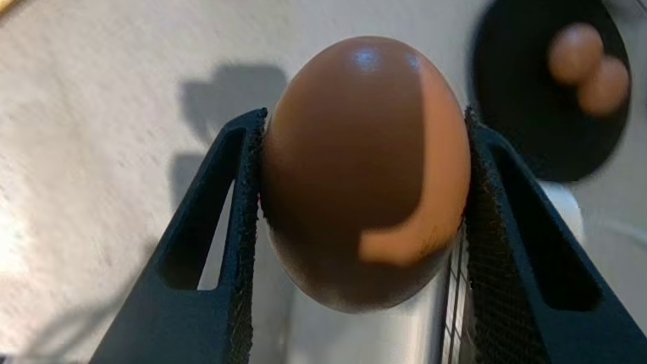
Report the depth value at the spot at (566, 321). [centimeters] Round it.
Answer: It's about 8 cm away.
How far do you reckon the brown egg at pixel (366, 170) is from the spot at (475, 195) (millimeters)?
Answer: 25 mm
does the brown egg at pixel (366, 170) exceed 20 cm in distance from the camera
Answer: No
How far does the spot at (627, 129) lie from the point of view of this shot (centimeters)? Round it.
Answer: Maybe 58 cm.
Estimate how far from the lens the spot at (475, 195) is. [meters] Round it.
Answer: The depth is 0.11 m.
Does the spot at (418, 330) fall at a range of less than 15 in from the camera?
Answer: Yes
